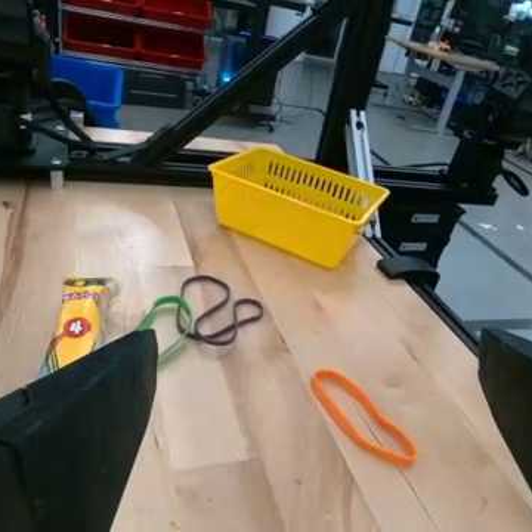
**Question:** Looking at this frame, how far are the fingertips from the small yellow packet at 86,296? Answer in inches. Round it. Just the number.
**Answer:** 9

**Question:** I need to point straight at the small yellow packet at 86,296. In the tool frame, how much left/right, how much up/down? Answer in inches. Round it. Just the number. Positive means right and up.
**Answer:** -5, -2

